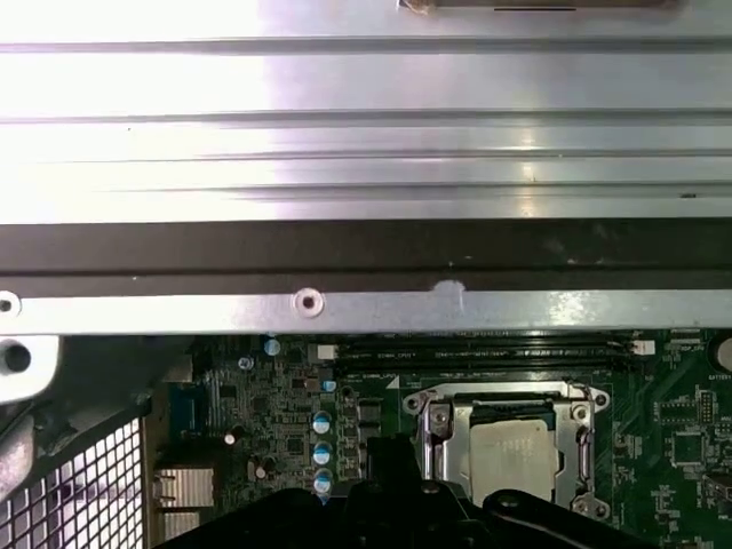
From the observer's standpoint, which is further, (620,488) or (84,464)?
(620,488)

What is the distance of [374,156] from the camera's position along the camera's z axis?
0.821 feet

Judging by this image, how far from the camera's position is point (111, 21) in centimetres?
24.0

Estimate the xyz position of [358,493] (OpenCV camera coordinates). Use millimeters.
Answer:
(-1, 51, 107)

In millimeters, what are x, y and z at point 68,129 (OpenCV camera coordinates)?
(-161, -82, 245)

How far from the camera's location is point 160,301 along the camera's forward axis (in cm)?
7.4

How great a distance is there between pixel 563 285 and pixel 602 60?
233 mm

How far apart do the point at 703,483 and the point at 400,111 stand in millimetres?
247

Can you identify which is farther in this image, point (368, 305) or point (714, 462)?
point (714, 462)

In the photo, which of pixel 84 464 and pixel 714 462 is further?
pixel 714 462

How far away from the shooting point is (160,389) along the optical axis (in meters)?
0.198

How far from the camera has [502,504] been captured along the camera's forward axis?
0.105 meters

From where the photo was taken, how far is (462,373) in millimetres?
223

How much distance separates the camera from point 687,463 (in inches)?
8.90

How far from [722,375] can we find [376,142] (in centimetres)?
21.4

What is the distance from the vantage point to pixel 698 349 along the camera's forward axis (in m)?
0.226

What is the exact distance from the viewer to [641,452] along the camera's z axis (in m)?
0.226

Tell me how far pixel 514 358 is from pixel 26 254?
202 millimetres

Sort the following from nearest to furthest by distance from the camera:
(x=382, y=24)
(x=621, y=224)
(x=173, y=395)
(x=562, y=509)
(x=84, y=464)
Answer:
(x=621, y=224) < (x=562, y=509) < (x=84, y=464) < (x=173, y=395) < (x=382, y=24)

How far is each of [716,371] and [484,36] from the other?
21.2cm

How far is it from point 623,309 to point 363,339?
0.505 feet

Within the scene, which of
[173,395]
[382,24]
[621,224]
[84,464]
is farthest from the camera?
[382,24]

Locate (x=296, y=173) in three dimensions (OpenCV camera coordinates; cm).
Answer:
(-3.7, -5.8, 25.1)
